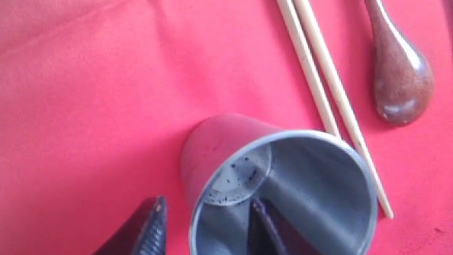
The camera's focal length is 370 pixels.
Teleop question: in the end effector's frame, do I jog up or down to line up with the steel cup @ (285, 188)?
Shift down.
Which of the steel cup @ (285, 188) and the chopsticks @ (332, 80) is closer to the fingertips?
The answer is the steel cup.
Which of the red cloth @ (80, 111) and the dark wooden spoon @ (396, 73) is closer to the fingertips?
The answer is the red cloth.
